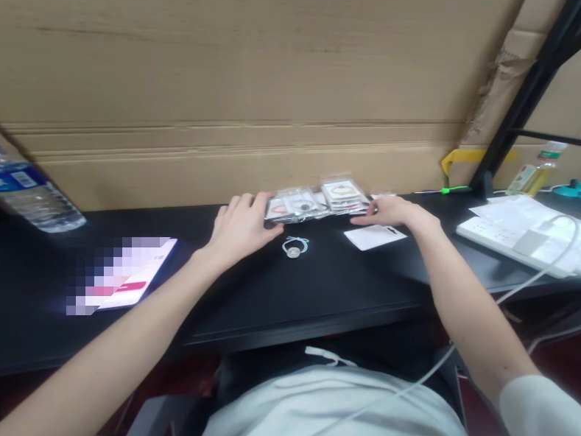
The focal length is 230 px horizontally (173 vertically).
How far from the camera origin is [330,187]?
52.9cm

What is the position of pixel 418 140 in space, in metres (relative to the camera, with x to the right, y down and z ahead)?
(0.307, -0.250, 0.492)

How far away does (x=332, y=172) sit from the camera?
0.535 metres

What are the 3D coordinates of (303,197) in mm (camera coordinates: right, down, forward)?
(34, -64, 551)

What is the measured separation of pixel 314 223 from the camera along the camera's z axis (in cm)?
48.6

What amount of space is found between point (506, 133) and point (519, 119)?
0.040 meters

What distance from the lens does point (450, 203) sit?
53.1cm

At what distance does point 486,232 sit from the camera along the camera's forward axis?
1.212 feet

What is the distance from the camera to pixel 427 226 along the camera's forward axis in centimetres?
27.9

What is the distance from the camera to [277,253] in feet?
1.314

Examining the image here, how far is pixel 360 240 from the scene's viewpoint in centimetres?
41.3

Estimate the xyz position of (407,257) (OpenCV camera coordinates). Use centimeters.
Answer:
(21.3, 9.5, 38.1)

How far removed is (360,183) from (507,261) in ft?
1.222

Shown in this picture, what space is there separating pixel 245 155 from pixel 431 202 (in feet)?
1.629

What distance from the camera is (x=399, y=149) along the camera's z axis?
0.507m

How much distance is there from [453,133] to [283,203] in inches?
18.88

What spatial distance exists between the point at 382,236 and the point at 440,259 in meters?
0.159
